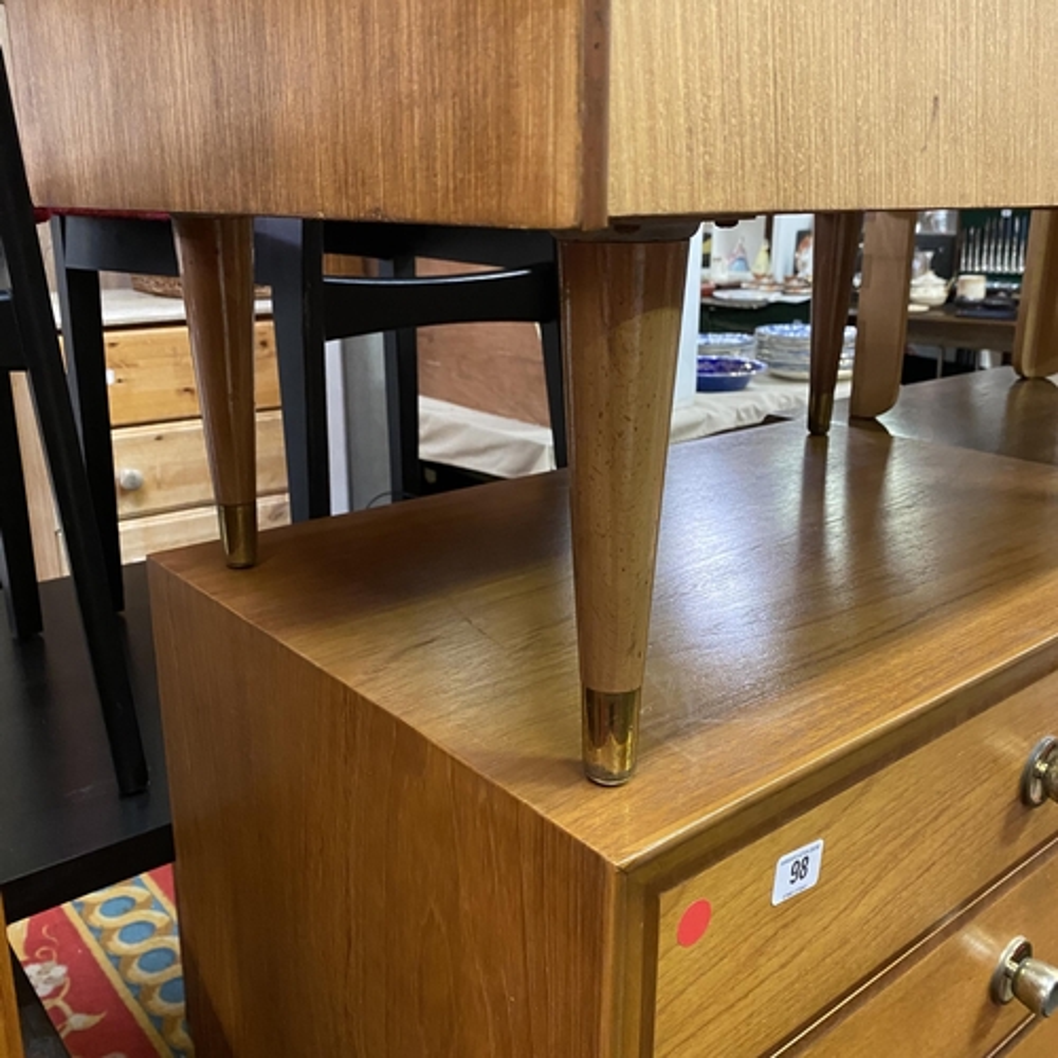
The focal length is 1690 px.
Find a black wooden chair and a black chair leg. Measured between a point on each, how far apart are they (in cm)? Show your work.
Black wooden chair: at (312, 329), depth ≈ 145.4 cm
Black chair leg: at (89, 396), depth ≈ 149.6 cm
Offset in the image plane ≈ 20.9 cm
Depth offset = 149.6 - 145.4 = 4.2 cm
Straight-line distance = √(offset in the image plane² + depth offset²) = √(20.9² + 4.2²) = 21.3 cm
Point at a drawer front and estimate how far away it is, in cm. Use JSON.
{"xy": [172, 375], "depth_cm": 232.1}
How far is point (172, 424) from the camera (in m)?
2.35
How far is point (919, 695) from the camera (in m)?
1.08
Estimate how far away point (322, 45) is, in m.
0.98
